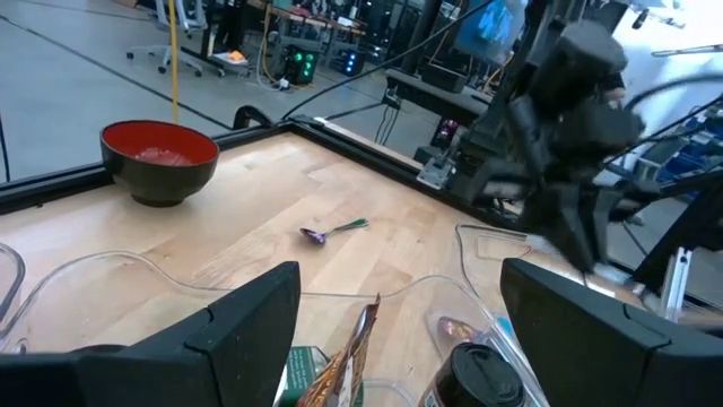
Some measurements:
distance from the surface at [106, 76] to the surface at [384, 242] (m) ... 3.33
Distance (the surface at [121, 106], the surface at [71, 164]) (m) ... 0.91
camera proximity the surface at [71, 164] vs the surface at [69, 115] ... surface at [71, 164]
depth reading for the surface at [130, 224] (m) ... 0.36
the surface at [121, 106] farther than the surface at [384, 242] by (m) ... 2.01
